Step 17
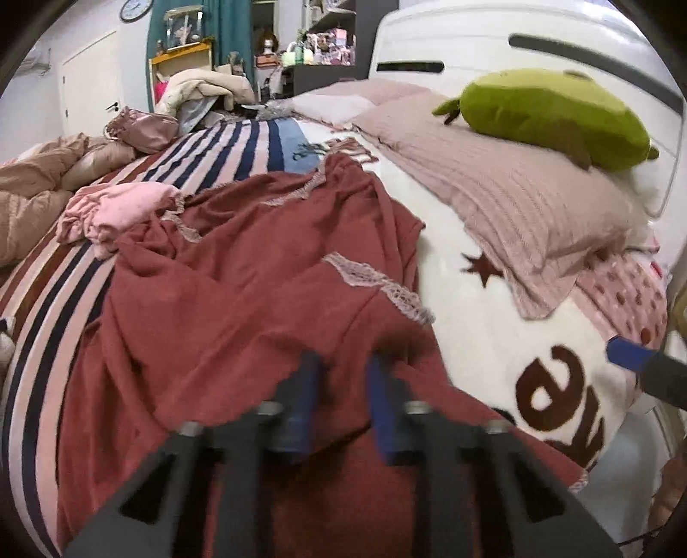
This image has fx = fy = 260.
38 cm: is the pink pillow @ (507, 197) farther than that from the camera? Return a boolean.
False
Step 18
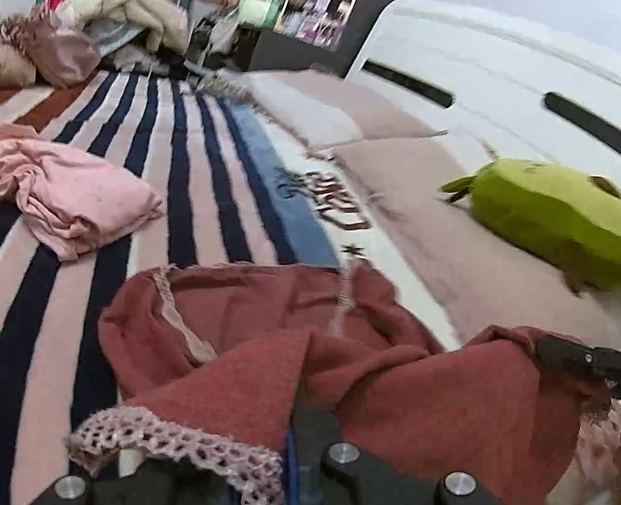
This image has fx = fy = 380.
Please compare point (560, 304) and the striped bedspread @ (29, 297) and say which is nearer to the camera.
The striped bedspread @ (29, 297)
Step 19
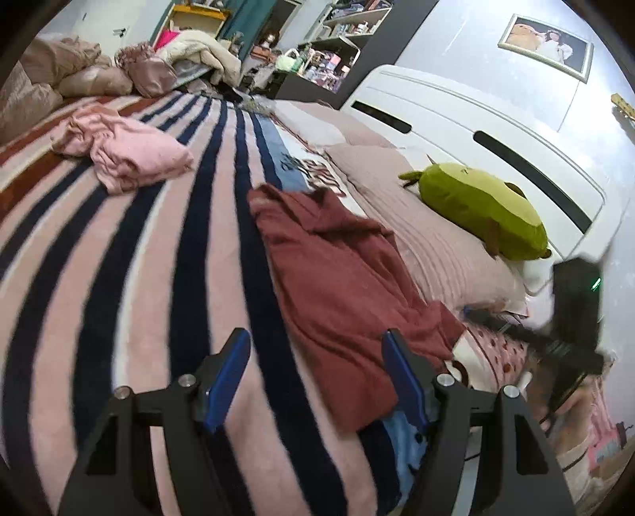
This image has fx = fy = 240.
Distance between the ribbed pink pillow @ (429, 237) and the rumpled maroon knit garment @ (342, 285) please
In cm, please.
27.5 cm
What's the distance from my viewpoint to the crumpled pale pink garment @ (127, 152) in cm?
21.1 cm
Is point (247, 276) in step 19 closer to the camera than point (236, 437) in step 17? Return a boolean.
False
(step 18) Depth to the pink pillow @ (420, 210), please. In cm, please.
61.4 cm
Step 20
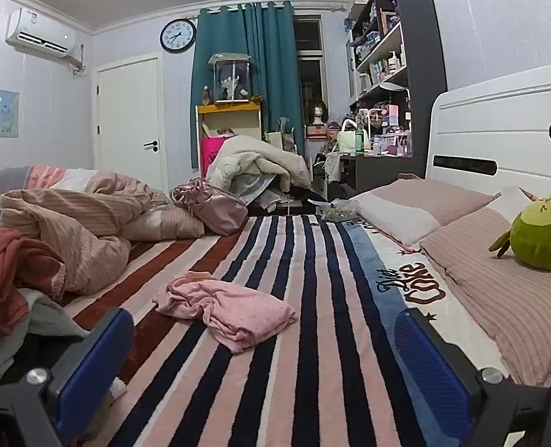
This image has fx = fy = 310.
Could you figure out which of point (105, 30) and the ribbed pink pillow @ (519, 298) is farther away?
Point (105, 30)
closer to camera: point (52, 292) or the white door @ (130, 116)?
Point (52, 292)
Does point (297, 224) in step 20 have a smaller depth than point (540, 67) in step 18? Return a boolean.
False
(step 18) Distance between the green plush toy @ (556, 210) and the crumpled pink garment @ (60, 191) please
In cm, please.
65.7 cm
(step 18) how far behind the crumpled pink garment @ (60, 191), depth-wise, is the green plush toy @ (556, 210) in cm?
17.6 cm
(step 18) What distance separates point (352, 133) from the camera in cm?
91.5 cm
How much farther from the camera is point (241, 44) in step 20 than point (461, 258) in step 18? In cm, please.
228.6 cm
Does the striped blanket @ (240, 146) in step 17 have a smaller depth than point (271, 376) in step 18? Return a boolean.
False
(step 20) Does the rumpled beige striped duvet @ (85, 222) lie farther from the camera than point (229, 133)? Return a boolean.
False
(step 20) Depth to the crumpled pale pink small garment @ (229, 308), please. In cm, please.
54.7 cm
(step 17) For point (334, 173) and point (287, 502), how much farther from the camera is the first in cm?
25.1 cm
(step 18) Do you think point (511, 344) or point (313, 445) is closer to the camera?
Point (313, 445)
